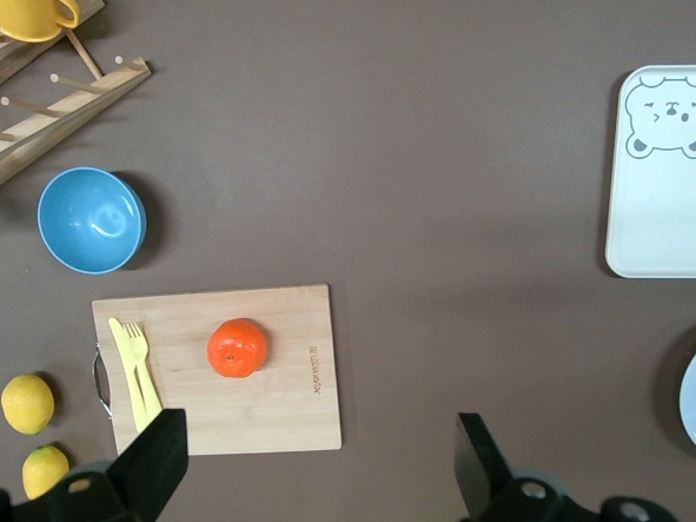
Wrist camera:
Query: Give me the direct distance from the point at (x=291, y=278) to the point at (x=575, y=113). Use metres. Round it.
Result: About 0.43 m.
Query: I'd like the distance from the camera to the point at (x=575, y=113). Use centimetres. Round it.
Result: About 58 cm.
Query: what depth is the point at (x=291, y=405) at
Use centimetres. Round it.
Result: About 64 cm.
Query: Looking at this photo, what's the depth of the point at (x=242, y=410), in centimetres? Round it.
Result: About 65 cm.
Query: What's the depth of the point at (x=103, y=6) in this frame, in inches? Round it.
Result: About 23 in.
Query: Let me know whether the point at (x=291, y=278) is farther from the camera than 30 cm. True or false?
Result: True.
